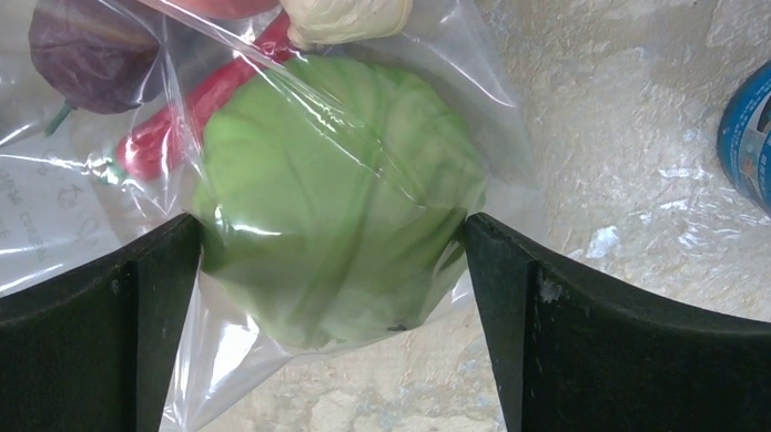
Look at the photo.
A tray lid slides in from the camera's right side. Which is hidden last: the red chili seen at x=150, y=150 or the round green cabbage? The red chili
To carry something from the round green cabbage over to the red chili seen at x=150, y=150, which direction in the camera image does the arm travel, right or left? Left
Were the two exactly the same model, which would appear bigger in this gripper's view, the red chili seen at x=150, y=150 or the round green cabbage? The round green cabbage
